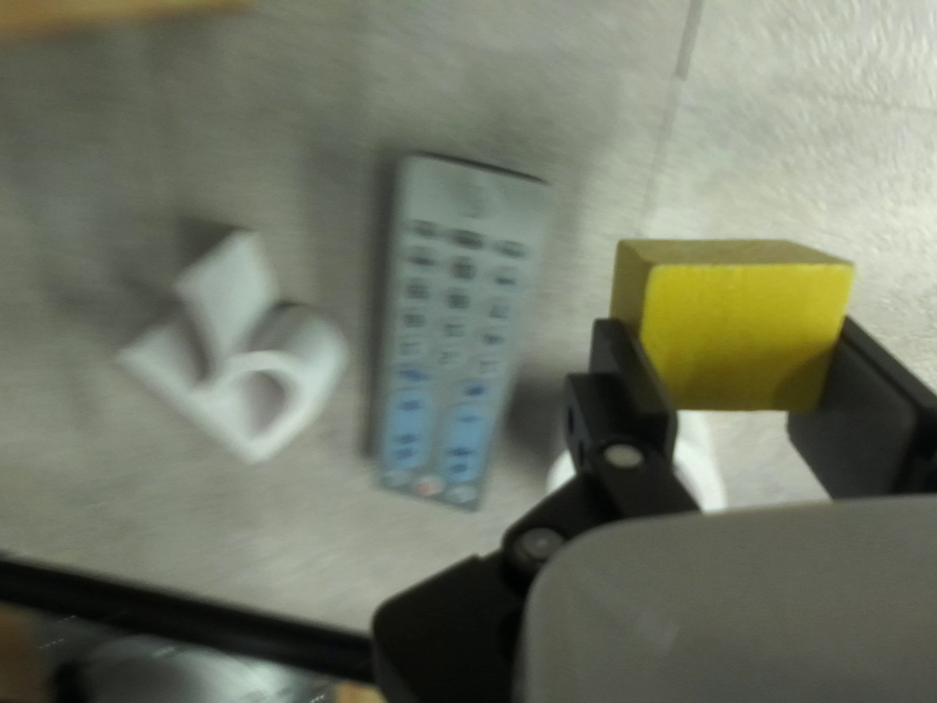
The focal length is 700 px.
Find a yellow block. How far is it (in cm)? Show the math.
Location: (729, 303)
Edges: (626, 323), (841, 326)
Span in the image = sqrt((841 - 626)^2 + (326 - 323)^2) = 215 px
Actual span: about 4.2 cm
Distance = focal length * actual span / span in the image = 700 * 4.2 / 215 = 13.7 cm
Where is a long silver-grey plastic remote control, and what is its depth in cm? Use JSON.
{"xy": [472, 211], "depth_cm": 22.5}
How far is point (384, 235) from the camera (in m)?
0.265
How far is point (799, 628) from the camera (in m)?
0.072
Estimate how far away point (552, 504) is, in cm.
11.7
